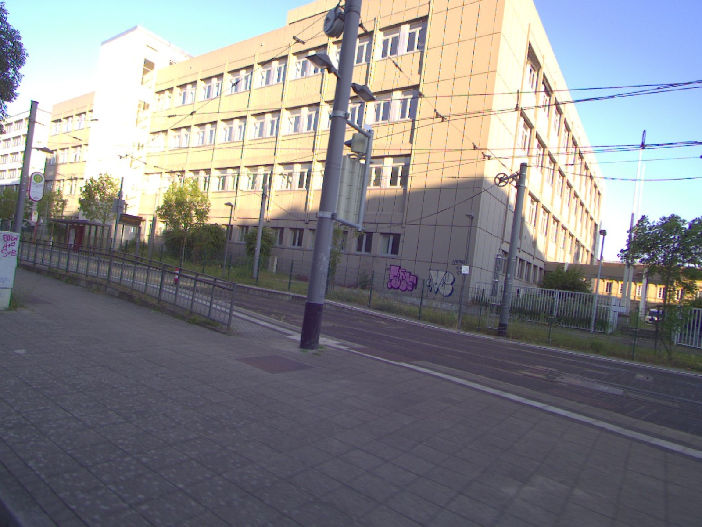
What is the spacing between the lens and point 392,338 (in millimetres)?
11703

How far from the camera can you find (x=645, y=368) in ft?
41.6

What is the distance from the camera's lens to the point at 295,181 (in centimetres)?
3601

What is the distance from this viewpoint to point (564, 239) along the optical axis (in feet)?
164

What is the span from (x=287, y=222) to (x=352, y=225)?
27917mm

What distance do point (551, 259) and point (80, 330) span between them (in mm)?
44170

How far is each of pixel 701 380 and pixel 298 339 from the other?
11.0 metres

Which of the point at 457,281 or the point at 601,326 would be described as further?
the point at 457,281

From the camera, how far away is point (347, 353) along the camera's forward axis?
8118 mm

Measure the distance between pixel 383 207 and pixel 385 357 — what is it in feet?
76.2

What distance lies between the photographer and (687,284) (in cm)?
1591

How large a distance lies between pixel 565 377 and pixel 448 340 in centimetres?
441

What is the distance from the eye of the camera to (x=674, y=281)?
1655cm

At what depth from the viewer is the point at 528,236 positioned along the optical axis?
36.5 metres

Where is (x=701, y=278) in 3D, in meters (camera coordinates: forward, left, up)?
(14.79, -11.62, -0.48)

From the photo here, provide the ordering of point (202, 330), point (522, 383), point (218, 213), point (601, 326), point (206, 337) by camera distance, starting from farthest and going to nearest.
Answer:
1. point (218, 213)
2. point (601, 326)
3. point (202, 330)
4. point (206, 337)
5. point (522, 383)

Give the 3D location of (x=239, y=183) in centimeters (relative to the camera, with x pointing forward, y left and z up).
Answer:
(3967, 1029, 704)

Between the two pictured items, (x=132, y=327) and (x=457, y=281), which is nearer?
(x=132, y=327)

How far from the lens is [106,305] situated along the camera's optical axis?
10.3 metres

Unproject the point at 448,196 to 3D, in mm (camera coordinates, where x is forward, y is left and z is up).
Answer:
(27903, -6160, 4119)

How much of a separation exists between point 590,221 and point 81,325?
2788 inches

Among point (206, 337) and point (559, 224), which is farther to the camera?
point (559, 224)

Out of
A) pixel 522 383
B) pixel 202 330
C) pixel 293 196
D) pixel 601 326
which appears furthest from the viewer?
pixel 293 196
